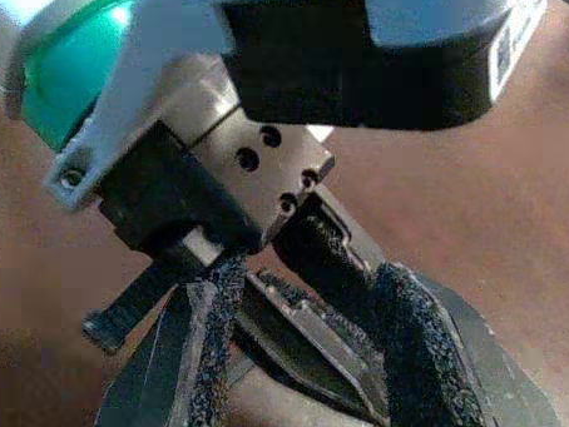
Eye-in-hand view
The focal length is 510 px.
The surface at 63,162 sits 0.11 m from the camera.
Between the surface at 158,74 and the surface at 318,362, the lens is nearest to the surface at 158,74.
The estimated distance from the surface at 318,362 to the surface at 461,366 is 0.07 m.
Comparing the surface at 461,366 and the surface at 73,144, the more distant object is the surface at 73,144.
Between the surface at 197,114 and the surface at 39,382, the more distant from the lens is the surface at 39,382.
